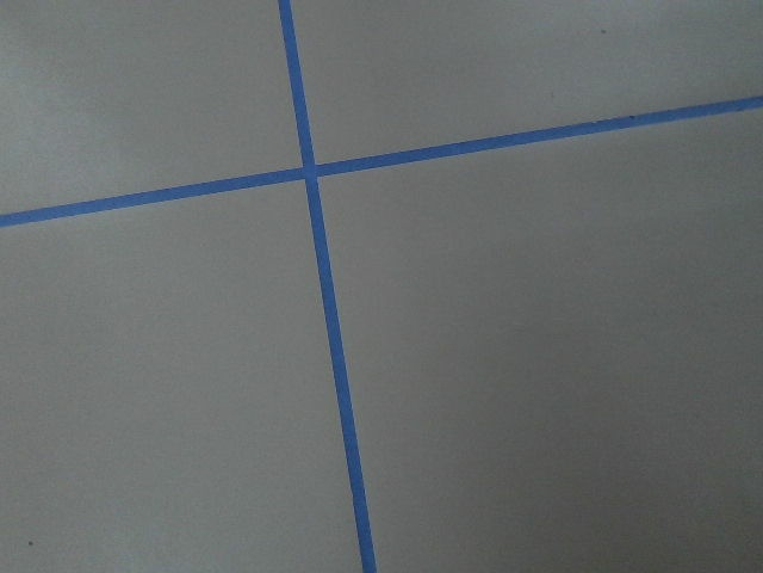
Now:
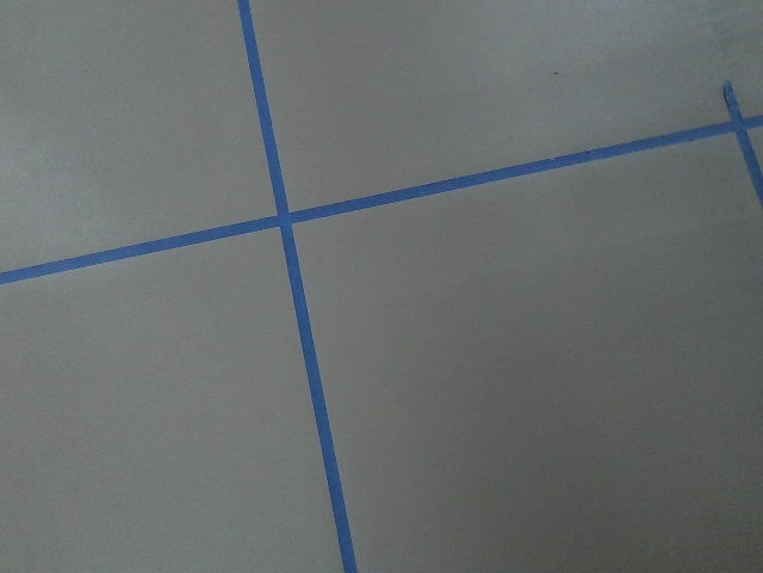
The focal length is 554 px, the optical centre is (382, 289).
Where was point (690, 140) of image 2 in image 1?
[740, 110]
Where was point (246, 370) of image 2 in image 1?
[264, 327]
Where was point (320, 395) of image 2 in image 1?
[339, 356]
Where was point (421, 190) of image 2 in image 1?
[455, 148]
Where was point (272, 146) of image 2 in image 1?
[300, 93]
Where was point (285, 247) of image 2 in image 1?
[309, 201]
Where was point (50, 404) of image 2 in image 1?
[60, 351]
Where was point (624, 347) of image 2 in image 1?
[657, 323]
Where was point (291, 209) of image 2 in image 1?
[317, 162]
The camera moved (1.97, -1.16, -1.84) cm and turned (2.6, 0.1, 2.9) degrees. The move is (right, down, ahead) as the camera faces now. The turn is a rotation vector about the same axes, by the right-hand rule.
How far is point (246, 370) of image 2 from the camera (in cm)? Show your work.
Same point in image 1: (264, 327)
Lens distortion: small
Without the rotation = (264, 327) rotated by (-2.6, -0.1, -2.9) degrees = (265, 358)
Shift in x = 265 − 246 = 19 px
Pixels from centre = 265 − 382 = -117 px
Depth = (focal length × move right − pixels from centre × move ahead) ÷ shift = (554 × 1.97 − (-117) × (-1.84)) ÷ 19 = (1091.38 − 215.28) ÷ 19 = 876.1 ÷ 19 = 46.1 cm
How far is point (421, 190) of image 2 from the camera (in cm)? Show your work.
Same point in image 1: (455, 148)
Lens distortion: small
Without the rotation = (455, 148) rotated by (-2.6, -0.1, -2.9) degrees = (447, 171)
Shift in x = 447 − 421 = 26 px
Pixels from centre = 447 − 382 = 65 px
Depth = (focal length × move right − pixels from centre × move ahead) ÷ shift = (554 × 1.97 − 65 × (-1.84)) ÷ 26 = (1091.38 − (-119.6)) ÷ 26 = 1210.98 ÷ 26 = 46.6 cm
